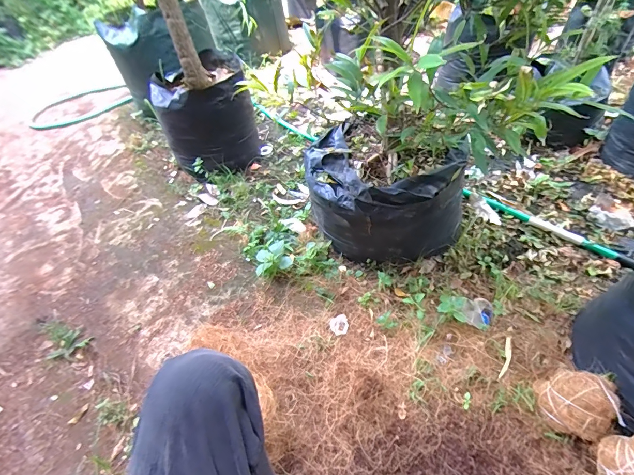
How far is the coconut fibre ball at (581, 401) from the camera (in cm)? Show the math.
Edges: (537, 405), (619, 405)
True span ~ 13.3 cm
Span in pixels = 619 - 537 = 82 px
Focal length ~ 340 px
Distance = focal length * true span / span in pixels = 340 * 13.3 / 82 = 55.1 cm
